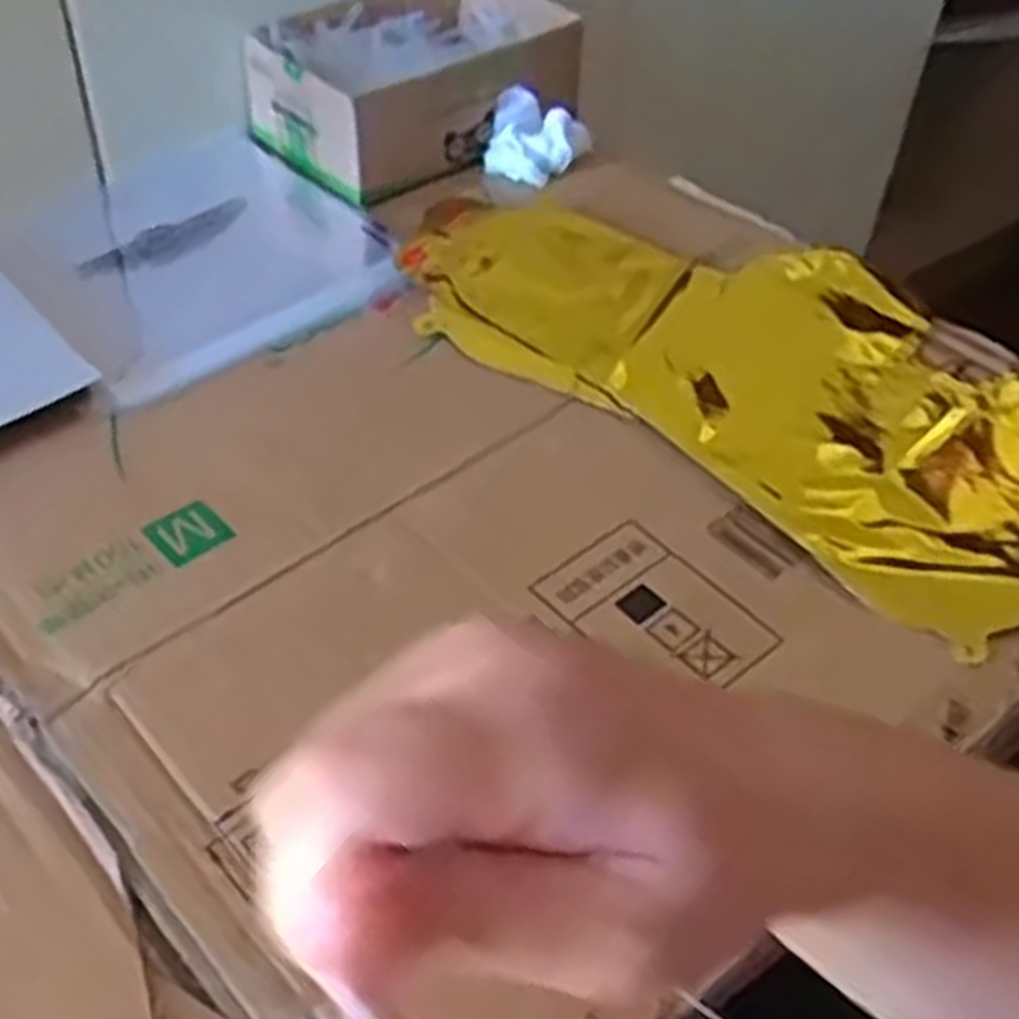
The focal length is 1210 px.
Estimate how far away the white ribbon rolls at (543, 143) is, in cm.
75.9
